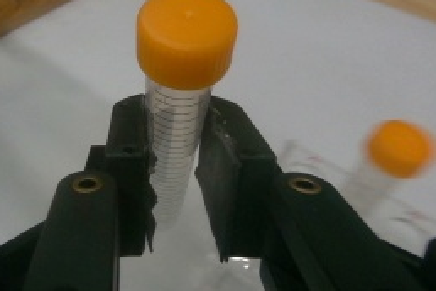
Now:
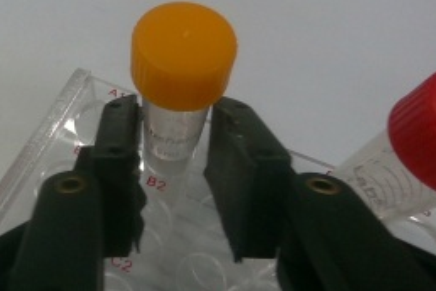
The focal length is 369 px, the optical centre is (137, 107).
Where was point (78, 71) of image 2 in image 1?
hidden
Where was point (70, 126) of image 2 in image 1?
hidden
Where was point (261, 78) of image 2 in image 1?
hidden
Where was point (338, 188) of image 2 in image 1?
on the gripper
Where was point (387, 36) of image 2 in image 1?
out of view
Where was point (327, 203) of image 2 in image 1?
on the gripper
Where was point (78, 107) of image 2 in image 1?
hidden
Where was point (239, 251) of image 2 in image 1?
on the gripper
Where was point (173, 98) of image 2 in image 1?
on the gripper
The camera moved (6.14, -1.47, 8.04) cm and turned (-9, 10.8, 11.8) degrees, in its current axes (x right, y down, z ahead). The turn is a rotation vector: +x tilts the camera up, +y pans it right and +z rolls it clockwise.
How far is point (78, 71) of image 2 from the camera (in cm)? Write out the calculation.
In image 1: hidden, so can't triangulate
Depth by eye ≈ 21.7 cm
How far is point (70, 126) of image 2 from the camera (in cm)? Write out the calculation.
In image 1: hidden, so can't triangulate
Depth by eye ≈ 19.7 cm
